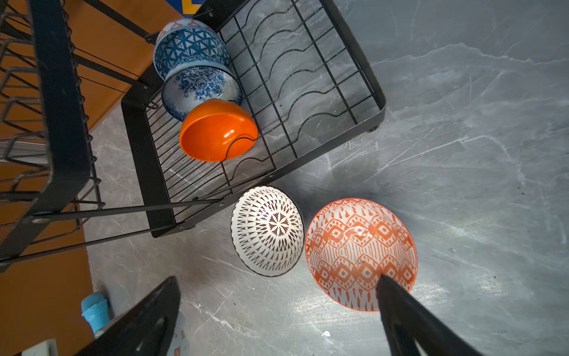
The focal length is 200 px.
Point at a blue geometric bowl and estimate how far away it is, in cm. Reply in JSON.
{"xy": [194, 43], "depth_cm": 28.4}
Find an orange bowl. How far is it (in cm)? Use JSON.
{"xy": [218, 122], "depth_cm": 30.4}
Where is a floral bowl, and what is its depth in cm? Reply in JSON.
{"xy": [196, 84], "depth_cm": 33.7}
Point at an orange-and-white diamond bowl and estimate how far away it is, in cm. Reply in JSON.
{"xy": [360, 245], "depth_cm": 26.6}
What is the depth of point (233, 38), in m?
0.35
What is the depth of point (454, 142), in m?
0.23
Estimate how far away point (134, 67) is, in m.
0.51
